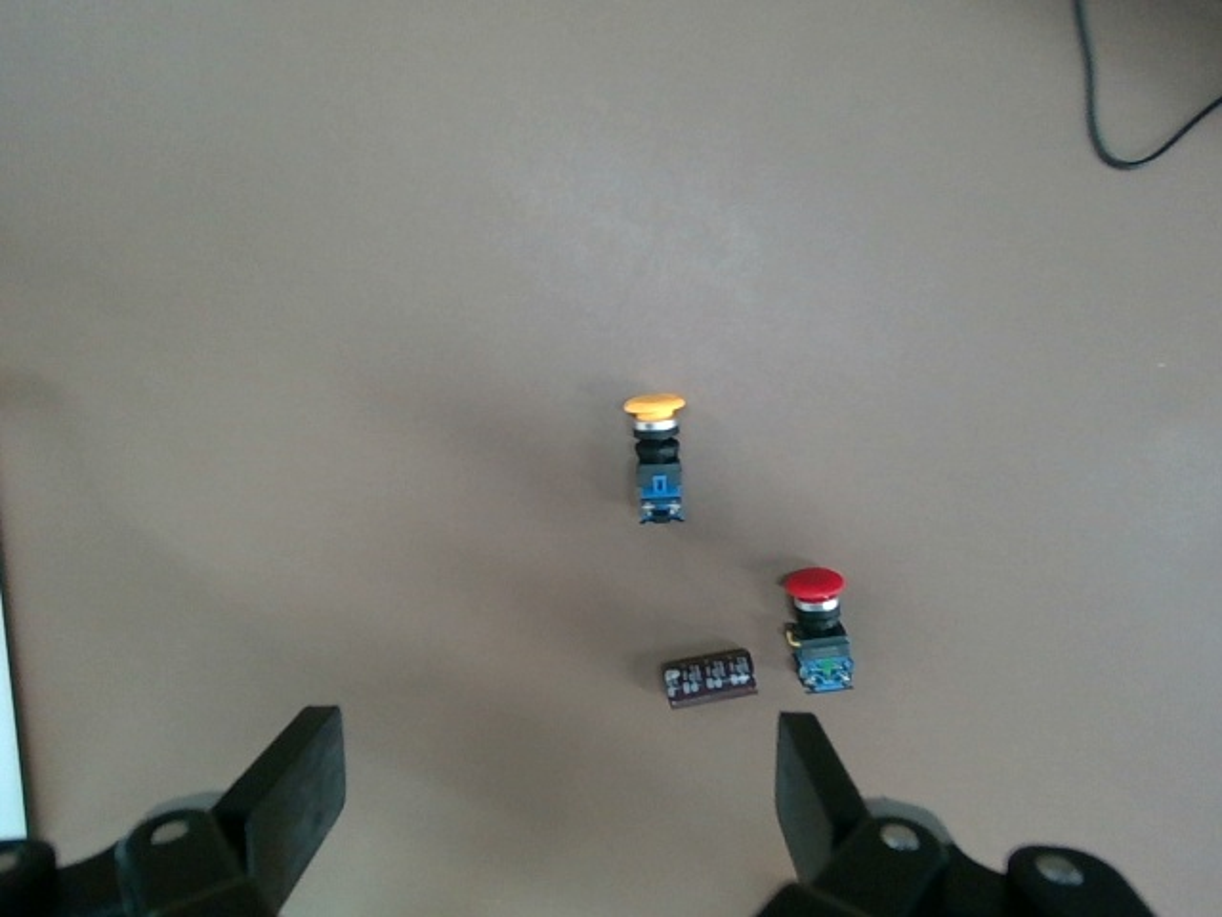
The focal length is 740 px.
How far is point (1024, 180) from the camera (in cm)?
46.4
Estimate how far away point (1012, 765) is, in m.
0.525
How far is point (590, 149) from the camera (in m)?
0.474
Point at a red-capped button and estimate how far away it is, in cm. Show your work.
Pixel: (816, 583)
Edges: (785, 584), (844, 584)
Span in the image = 844 - 785 = 59 px
True span ≈ 3.8 cm
Depth = focal length · true span / span in the image = 740 · 3.8 / 59 = 47.7 cm
